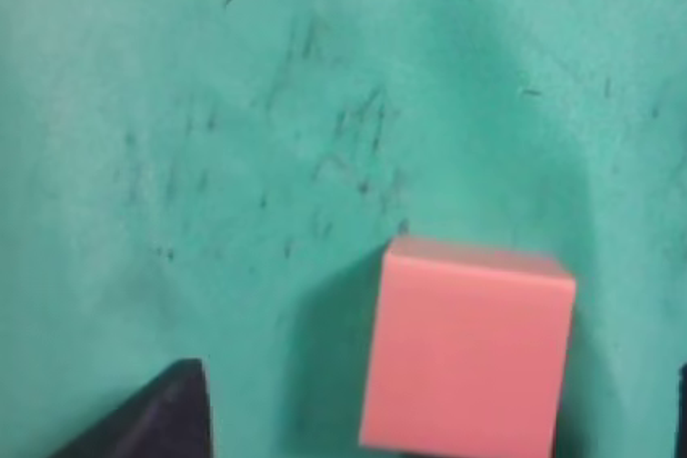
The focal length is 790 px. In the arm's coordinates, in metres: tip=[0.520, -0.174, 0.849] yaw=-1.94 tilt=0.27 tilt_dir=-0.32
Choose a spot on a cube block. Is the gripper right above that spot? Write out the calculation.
Cube block: pixel (467, 355)
Where the gripper would land: (438, 358)
Offset right in the image ≈ 0.005 m
Offset up in the image ≈ 0.001 m
Image right, in the arm's axes = (cos(yaw), sin(yaw)) = (cos(-1.94), sin(-1.94)) = (-0.361, -0.933)
Image up, in the arm's axes = (-sin(yaw), cos(yaw)) = (0.933, -0.361)
Move = offset right × image right + offset up × image up = 0.005 × (-0.361, -0.933) + 0.001 × (0.933, -0.361) = (-0.001, -0.005) m
New position = tip + move = (0.520, -0.174) + (-0.001, -0.005) = (0.519, -0.179) m
Distance to move = √((-0.001)² + (-0.005)²) = 0.005 m
Lined up (within 0.02 m)? 0.005 < 0.02, so yes
